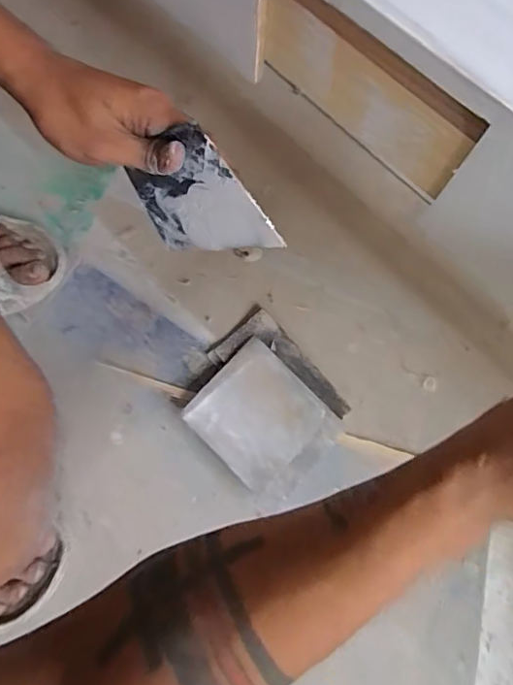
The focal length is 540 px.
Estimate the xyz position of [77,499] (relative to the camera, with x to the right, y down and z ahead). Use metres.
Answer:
(-0.174, 0.146, 0.557)

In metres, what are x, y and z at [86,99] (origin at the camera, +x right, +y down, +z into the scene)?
(-0.111, -0.159, 0.333)

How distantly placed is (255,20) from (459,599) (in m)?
0.529

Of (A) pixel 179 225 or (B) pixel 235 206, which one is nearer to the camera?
(B) pixel 235 206

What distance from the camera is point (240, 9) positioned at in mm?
362

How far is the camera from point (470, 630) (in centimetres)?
53.5

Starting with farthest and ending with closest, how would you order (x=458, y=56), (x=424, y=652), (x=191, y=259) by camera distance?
(x=191, y=259), (x=424, y=652), (x=458, y=56)

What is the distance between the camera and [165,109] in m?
0.339

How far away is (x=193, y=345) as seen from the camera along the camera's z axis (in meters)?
0.589

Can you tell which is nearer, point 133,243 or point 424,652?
point 424,652

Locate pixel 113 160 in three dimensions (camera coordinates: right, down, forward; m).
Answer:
(-0.097, -0.124, 0.351)

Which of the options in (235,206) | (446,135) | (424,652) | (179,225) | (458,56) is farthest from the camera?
(424,652)

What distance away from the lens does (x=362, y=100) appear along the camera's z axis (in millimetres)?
363

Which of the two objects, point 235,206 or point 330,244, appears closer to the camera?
point 235,206

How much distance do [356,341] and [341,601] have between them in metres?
0.335

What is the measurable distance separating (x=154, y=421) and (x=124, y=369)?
0.206ft

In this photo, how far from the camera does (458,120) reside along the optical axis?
315 mm

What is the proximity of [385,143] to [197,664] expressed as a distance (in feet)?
1.105

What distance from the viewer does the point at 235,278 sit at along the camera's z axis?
60.6 cm

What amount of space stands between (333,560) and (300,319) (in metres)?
0.330

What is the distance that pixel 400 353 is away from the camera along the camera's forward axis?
59.3cm

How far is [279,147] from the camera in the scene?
0.645 meters

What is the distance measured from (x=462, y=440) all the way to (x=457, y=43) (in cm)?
21.9
